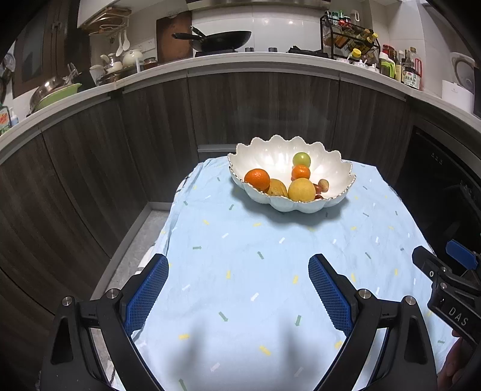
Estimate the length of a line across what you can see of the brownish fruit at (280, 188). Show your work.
Actual size ≈ 3.6 cm
Endpoints: (269, 186), (287, 190)
Apparent size = √((287 - 269)² + (190 - 186)²) = 18 px
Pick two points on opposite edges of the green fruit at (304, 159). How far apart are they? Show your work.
Actual size ≈ 4.7 cm
Endpoints: (292, 158), (311, 160)
Apparent size = √((311 - 292)² + (160 - 158)²) = 19 px
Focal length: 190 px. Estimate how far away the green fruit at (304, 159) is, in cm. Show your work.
Distance from the camera = focal length × actual size / apparent size = 190 × 4.7 / 19 = 47.0 cm
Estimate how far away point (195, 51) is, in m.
0.871
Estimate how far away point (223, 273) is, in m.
0.255
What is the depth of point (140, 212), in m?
0.970
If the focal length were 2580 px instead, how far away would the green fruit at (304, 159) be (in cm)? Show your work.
Distance from the camera = focal length × actual size / apparent size = 2580 × 4.7 / 19 = 638.2 cm
